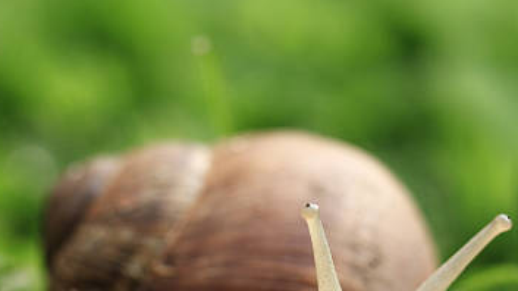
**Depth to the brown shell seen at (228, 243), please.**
0.15 m

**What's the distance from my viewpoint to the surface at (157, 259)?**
0.16 m

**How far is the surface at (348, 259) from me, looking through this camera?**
0.15 m

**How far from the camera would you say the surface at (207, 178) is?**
0.16 m

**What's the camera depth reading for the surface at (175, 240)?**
0.16 m

